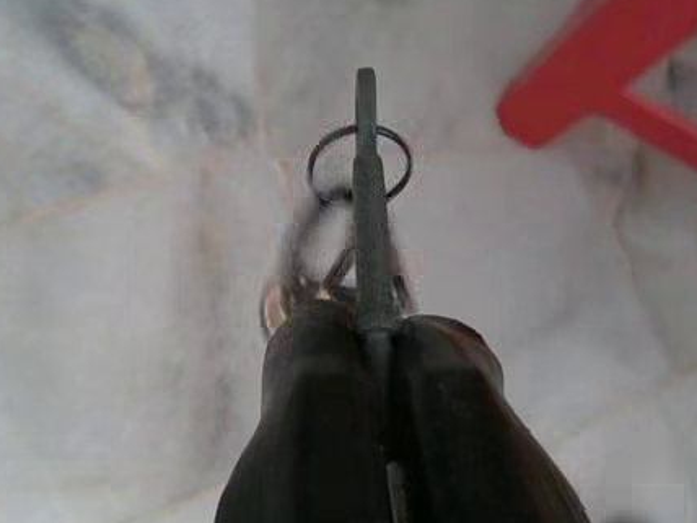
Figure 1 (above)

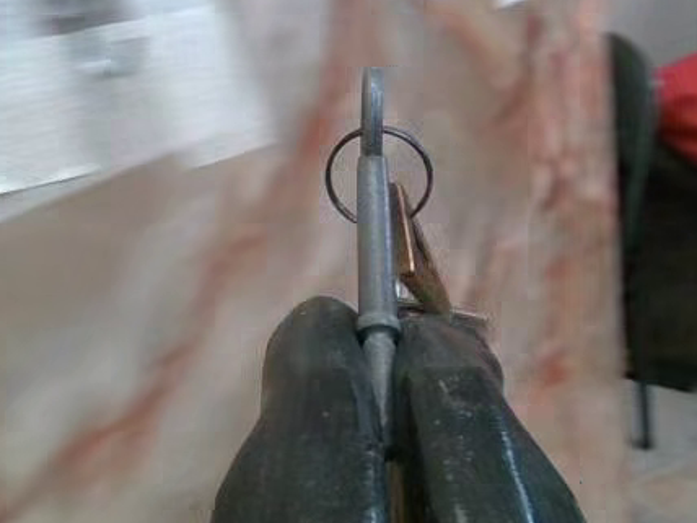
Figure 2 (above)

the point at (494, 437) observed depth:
2.5 in
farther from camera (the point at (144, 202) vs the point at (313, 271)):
the point at (313, 271)
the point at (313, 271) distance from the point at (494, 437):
6.8 in
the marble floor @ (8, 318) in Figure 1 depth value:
24.7 in
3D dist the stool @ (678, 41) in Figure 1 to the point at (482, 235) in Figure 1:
9.8 in
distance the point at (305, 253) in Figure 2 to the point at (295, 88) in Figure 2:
2.2 in
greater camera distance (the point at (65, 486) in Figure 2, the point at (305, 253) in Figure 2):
the point at (305, 253) in Figure 2
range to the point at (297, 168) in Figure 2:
8.8 in
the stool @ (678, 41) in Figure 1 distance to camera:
19.9 in
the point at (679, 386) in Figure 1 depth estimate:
26.7 in
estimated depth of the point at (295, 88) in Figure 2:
8.7 in
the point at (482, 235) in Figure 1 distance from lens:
26.9 in
